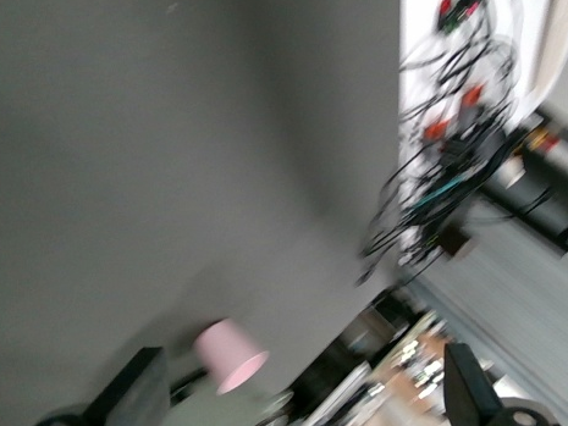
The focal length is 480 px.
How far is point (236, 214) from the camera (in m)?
0.571
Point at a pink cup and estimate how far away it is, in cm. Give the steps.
Location: (232, 352)
Endpoints: (202, 332), (248, 379)
Size in the image = √((248 - 202)² + (379 - 332)²) = 66 px
True size ≈ 10.1 cm
Depth = focal length · true size / size in the image = 480 · 10.1 / 66 = 73.5 cm
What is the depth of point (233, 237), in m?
0.600
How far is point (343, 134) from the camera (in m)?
0.643
